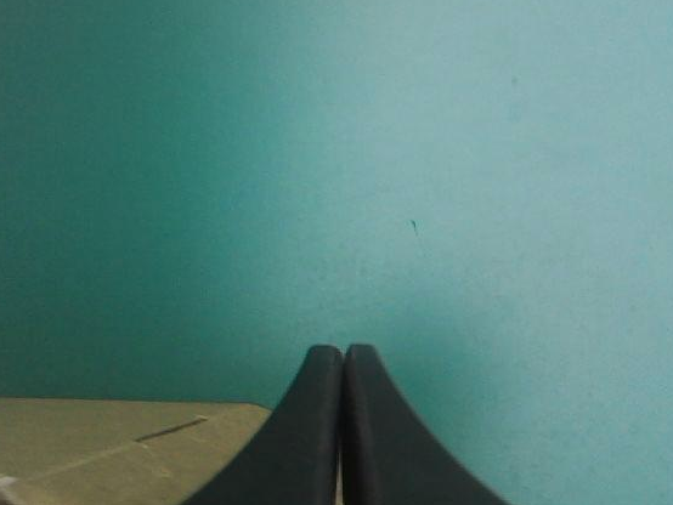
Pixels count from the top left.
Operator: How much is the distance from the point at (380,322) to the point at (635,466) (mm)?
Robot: 129 millimeters
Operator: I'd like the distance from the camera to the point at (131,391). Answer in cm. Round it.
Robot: 31 centimeters
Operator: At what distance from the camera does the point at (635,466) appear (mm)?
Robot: 273 millimeters
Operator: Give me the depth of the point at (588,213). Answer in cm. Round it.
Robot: 29 centimeters
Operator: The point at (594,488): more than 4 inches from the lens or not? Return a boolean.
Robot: true
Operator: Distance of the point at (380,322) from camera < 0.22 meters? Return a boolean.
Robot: false
